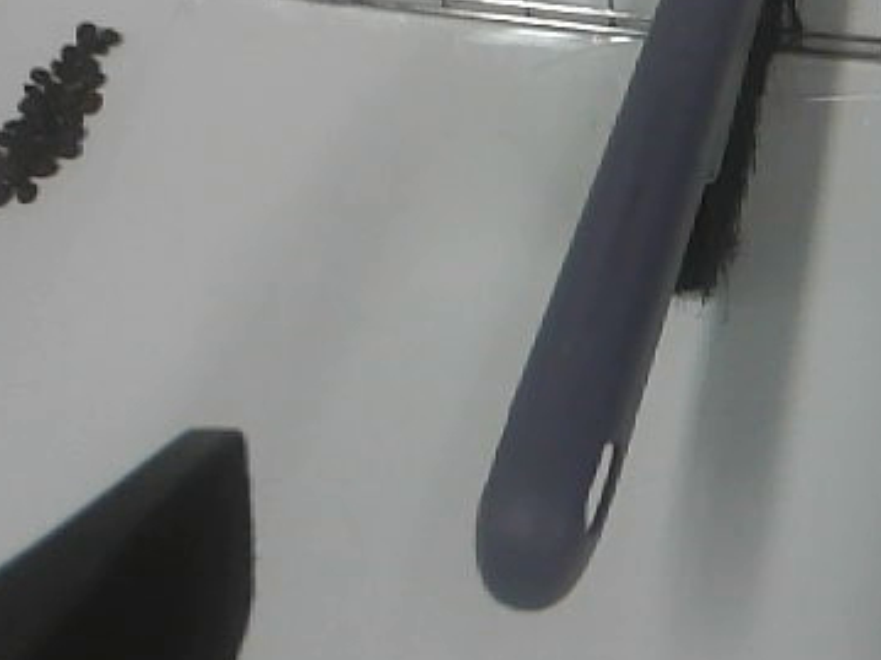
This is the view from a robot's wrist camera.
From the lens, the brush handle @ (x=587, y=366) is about 0.292m away.
